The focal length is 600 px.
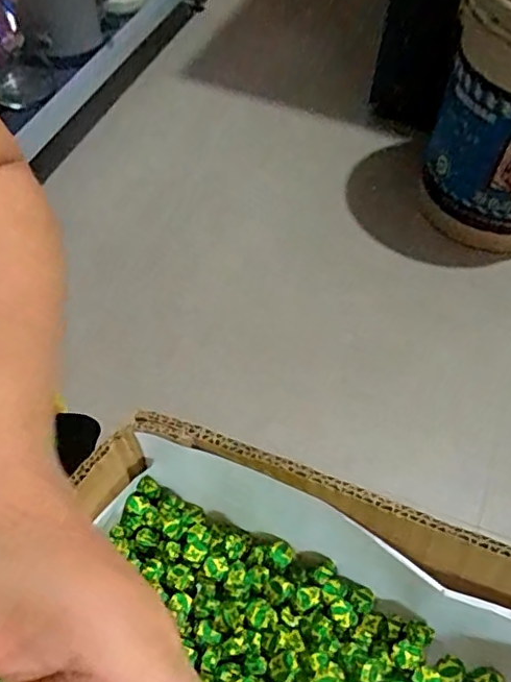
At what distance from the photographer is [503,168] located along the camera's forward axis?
0.862 m

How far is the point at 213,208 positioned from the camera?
1079mm

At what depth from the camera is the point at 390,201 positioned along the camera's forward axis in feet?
3.449

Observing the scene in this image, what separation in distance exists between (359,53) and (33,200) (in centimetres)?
106.0

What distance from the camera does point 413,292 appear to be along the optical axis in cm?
94.1

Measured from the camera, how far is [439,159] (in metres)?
0.945

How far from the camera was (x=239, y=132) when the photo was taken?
119.5 centimetres

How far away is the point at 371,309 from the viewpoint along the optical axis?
93.6cm

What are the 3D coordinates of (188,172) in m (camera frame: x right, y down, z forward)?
(-0.120, -0.281, 1.126)

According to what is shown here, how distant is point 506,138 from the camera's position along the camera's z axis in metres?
0.834

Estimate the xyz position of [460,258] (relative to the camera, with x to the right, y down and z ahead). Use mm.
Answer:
(326, -119, 999)

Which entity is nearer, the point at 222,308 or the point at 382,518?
the point at 382,518

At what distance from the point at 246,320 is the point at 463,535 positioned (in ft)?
2.461

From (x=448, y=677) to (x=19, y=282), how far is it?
239mm

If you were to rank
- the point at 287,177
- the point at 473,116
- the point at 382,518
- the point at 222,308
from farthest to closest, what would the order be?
the point at 287,177, the point at 222,308, the point at 473,116, the point at 382,518

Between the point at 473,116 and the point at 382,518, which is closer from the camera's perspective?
the point at 382,518

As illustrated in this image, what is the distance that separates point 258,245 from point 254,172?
6.96 inches

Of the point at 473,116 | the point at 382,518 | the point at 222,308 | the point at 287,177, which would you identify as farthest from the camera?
the point at 287,177

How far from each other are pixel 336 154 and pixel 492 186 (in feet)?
1.053

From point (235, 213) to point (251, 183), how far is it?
8.3cm

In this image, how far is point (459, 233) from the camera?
97.8 centimetres

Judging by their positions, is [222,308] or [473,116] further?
[222,308]

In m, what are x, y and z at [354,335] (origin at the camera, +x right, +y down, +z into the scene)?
(0.147, 0.001, 0.916)
